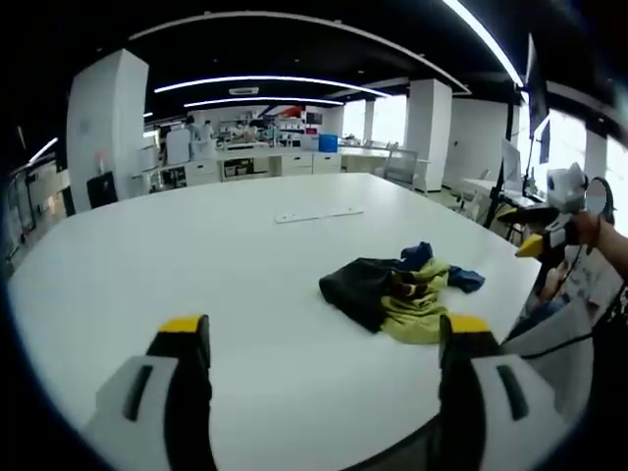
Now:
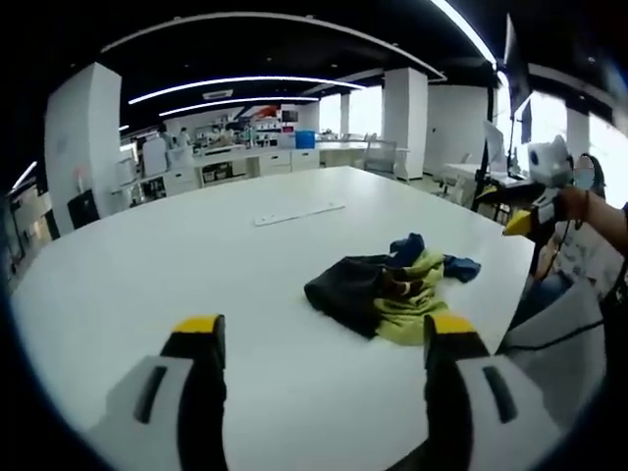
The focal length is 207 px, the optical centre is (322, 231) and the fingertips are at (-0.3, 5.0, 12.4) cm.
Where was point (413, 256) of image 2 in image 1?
[421, 262]
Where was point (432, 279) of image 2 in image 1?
[436, 285]
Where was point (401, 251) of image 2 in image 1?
[411, 257]
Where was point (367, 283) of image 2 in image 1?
[376, 282]
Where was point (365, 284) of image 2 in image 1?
[375, 282]
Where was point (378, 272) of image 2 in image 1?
[387, 273]
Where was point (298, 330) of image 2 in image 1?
[311, 320]
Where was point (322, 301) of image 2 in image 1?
[335, 296]
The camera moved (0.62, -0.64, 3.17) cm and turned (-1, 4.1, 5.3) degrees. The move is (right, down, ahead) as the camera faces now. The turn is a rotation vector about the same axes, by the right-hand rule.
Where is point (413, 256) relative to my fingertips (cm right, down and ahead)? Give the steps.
In image 1: (421, 262)
Lens distortion: small
With the camera's turn undone = (421, 262) rotated by (1, -4.1, -5.3) degrees = (405, 249)
Parallax in x = 405 - 413 = -8 px, too small to triangulate
Depth by eye ~ 31.2 cm
Right of the camera ~ 14.8 cm
Down from the camera ~ 4.1 cm
Offset = (right, down, depth) - fingertips = (14.8, 4.1, 31.2) - (-0.3, 5.0, 12.4) = (15.1, -0.9, 18.8) cm
Would closing now pinch that exact spot? no
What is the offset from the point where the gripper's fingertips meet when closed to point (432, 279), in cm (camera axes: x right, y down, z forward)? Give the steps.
In image 1: (436, 285)
Lens distortion: too large to triangulate
Depth by eye ~ 28.3 cm
Right of the camera ~ 17.1 cm
Down from the camera ~ 7.4 cm
Offset = (right, down, depth) - fingertips = (17.1, 7.4, 28.3) - (-0.3, 5.0, 12.4) = (17.4, 2.4, 15.9) cm
Would closing now pinch that exact spot? no
